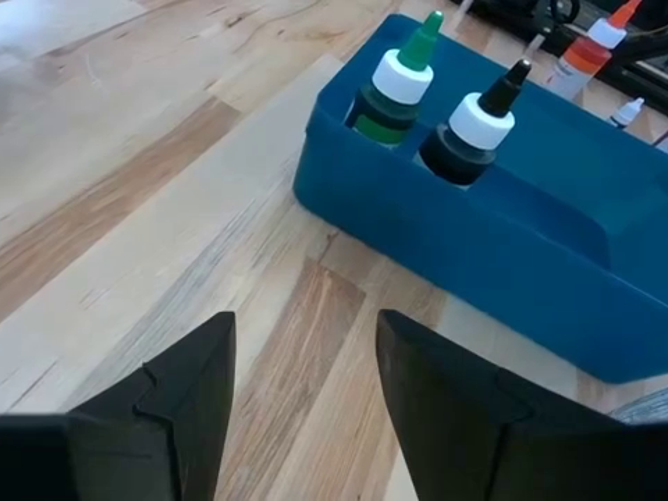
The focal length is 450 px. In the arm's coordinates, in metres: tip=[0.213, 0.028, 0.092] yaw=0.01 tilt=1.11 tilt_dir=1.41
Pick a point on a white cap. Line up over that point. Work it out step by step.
White cap: pixel (400, 82)
Where the gripper would land: (214, 461)
Gap right in the picture ≈ 0.054 m
Gap up in the picture ≈ 0.149 m
Picture right, in the arm's axes = (cos(yaw), sin(yaw)) = (cos(0.01), sin(0.01)) = (1.000, 0.010)
Picture up, in the arm's axes = (-sin(yaw), cos(yaw)) = (-0.010, 1.000)
Move = gap right * picture right + gap up * picture up = 0.054 * (1.000, 0.010) + 0.149 * (-0.010, 1.000) = (0.053, 0.150) m
Target = tip + move = (0.213, 0.028) + (0.053, 0.150) = (0.266, 0.178) m
Length of the move = sqrt(0.053^2 + 0.150^2) = 0.159 m
Lined up before moving (within 0.02 m)? 0.159 >= 0.02, so no
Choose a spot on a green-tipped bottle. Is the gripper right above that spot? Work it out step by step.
Green-tipped bottle: pixel (382, 117)
Where the gripper would land: (214, 461)
Gap right in the picture ≈ 0.054 m
Gap up in the picture ≈ 0.146 m
Picture right, in the arm's axes = (cos(yaw), sin(yaw)) = (cos(0.01), sin(0.01)) = (1.000, 0.010)
Picture up, in the arm's axes = (-sin(yaw), cos(yaw)) = (-0.010, 1.000)
Move = gap right * picture right + gap up * picture up = 0.054 * (1.000, 0.010) + 0.146 * (-0.010, 1.000) = (0.053, 0.147) m
Target = tip + move = (0.213, 0.028) + (0.053, 0.147) = (0.266, 0.175) m
Length of the move = sqrt(0.053^2 + 0.147^2) = 0.156 m
Lined up (within 0.02 m)? 0.156 >= 0.02, so no
